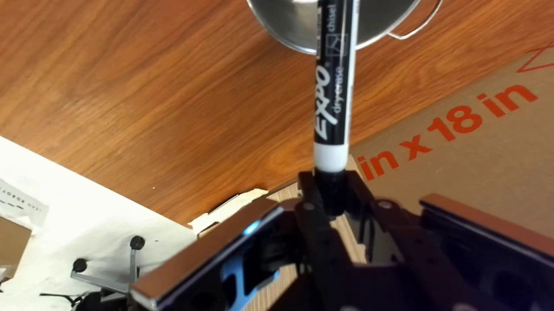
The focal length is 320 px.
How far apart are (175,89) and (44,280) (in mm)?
2173

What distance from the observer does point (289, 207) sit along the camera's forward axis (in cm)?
12.5

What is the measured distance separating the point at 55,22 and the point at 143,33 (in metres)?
0.052

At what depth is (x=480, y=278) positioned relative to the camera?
0.105 metres

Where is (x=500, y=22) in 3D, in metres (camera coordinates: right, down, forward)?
(0.171, -0.104, 0.245)

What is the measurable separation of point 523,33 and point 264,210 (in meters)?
0.270

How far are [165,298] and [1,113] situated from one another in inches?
9.99

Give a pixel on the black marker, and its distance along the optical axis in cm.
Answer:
[333, 90], 13.4 cm

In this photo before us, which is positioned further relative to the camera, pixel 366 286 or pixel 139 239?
pixel 139 239

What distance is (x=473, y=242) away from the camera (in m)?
0.106

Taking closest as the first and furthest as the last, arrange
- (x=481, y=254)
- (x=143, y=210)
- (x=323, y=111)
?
(x=481, y=254), (x=323, y=111), (x=143, y=210)

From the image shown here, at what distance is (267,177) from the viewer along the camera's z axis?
0.343 metres

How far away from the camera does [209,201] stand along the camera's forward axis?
359 millimetres

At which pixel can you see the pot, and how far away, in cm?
[290, 25], 18.2 cm

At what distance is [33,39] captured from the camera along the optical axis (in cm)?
20.7

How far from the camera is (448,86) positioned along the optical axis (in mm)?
284

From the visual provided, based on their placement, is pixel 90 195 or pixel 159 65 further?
pixel 90 195

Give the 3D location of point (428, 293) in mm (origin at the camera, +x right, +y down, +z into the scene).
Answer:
(38, 35, 81)

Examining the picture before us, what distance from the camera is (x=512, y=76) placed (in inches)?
10.56
